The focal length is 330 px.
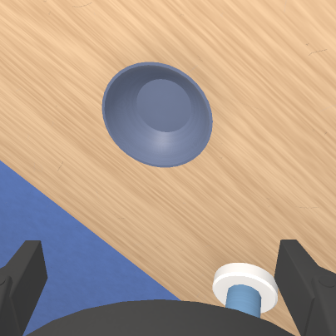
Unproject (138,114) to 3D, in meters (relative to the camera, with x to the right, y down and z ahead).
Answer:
(-0.034, -0.061, 0.377)

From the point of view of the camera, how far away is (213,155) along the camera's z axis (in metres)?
0.386

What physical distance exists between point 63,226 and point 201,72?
170.8 centimetres

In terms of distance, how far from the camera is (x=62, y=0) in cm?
33.1

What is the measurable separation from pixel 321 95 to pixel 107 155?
0.825 ft

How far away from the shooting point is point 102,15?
32.9 cm

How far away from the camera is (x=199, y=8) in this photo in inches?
11.95

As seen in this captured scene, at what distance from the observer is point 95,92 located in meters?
0.381

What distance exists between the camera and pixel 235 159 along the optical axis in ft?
1.253

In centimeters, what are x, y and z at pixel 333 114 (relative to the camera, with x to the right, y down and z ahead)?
(15.6, -5.0, 32.6)

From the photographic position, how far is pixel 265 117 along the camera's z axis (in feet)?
1.133

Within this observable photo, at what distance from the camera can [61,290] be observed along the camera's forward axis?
7.486 feet

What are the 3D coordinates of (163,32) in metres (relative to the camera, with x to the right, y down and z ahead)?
(-0.005, -0.131, 0.324)

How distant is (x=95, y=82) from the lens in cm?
37.4

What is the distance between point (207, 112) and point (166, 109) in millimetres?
56

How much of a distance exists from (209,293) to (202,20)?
0.405 m
